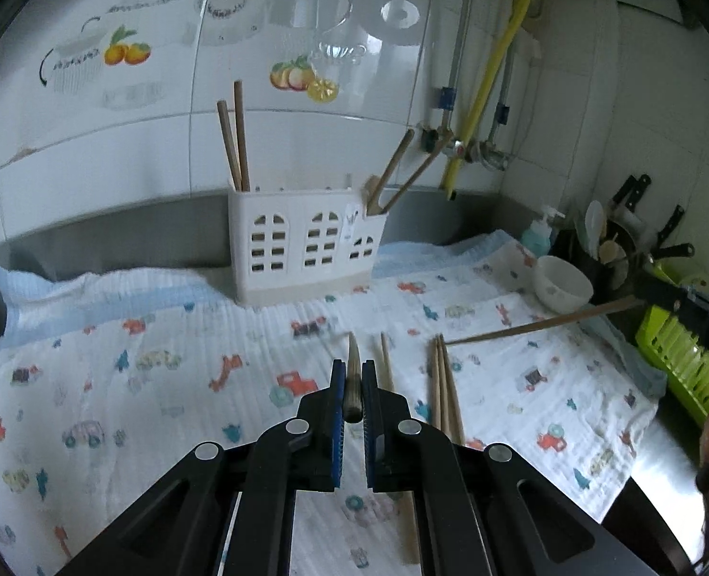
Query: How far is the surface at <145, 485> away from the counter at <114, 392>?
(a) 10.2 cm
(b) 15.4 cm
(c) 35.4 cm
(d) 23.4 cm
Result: a
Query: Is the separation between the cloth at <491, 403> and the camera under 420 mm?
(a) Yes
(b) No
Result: a
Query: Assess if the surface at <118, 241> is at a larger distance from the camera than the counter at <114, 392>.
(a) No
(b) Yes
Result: b
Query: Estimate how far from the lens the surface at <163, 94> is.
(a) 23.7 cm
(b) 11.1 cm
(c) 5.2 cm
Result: a
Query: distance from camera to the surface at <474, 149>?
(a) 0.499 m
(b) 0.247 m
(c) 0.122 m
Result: a
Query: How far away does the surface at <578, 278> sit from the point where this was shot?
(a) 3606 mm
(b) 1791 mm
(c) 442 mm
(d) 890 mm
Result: c
